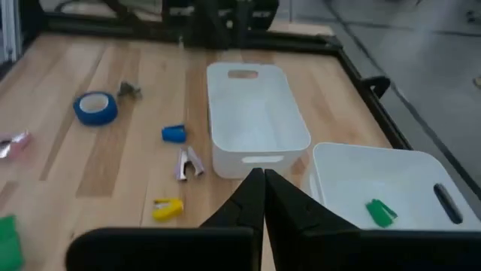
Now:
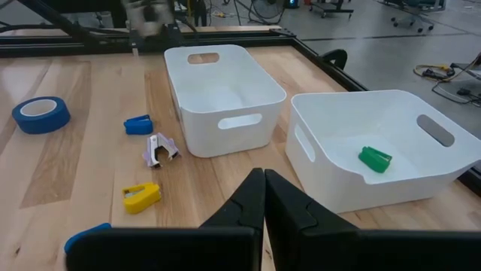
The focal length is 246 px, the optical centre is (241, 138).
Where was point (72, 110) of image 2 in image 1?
[119, 104]
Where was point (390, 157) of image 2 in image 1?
[395, 216]
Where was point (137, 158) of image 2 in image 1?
[169, 167]
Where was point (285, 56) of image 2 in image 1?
[326, 69]
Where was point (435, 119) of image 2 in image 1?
[451, 193]
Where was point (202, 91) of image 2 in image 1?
[236, 103]
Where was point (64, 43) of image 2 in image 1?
[117, 27]
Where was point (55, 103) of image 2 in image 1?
[107, 100]
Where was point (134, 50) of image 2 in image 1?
[181, 43]
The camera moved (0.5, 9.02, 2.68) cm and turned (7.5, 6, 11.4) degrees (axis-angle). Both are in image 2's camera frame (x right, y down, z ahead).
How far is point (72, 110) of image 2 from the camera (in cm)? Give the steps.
Same point in image 1: (119, 104)
Lens distortion: small
With the camera's turn undone = (119, 104) rotated by (-7.5, -6, -11.4) degrees = (84, 164)
Disparity in y = 164 - 110 = 54 px
Pixels from centre = 164 - 138 = 26 px
Depth = (focal length * move down - pixels from centre * move ahead) / disparity = (246 * 9.02 - 26 * 2.68) / 54 = (2218.92 - 69.68) / 54 = 2149.24 / 54 = 39.8 cm
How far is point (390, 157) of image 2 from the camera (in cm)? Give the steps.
Same point in image 1: (395, 216)
Lens distortion: small
With the camera's turn undone = (395, 216) rotated by (-7.5, -6, -11.4) degrees = (382, 217)
Disparity in y = 217 - 157 = 60 px
Pixels from centre = 217 - 138 = 79 px
Depth = (focal length * move down - pixels from centre * move ahead) / disparity = (246 * 9.02 - 79 * 2.68) / 60 = (2218.92 - 211.72) / 60 = 2007.2 / 60 = 33.5 cm
